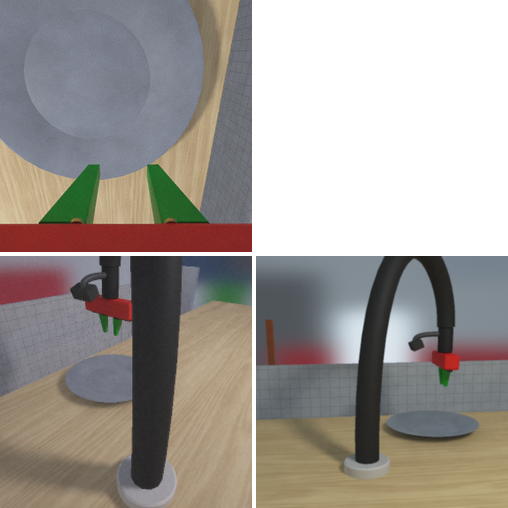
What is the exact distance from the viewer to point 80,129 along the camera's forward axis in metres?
0.225

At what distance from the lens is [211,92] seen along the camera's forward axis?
0.215 m

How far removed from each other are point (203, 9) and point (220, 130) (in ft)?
2.682

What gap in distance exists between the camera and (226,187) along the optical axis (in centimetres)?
84.6

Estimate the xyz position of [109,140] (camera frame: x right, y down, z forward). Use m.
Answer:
(-0.020, 0.019, 0.229)

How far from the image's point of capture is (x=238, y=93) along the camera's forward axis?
74.7cm

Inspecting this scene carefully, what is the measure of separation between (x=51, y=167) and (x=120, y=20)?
0.612 ft

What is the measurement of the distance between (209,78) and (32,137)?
0.221 meters

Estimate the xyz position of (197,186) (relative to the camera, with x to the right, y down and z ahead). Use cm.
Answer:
(10.5, 8.8, 26.7)

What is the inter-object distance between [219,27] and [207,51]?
25 mm

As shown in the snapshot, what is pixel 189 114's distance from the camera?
20.3 centimetres

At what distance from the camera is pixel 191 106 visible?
0.657 feet

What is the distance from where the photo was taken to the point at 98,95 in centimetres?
20.9

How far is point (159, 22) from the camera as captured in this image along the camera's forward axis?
0.176m

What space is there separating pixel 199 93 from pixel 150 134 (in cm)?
7.1

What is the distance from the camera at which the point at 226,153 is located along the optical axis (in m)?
0.840

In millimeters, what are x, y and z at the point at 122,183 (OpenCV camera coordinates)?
(-5, 83, 263)
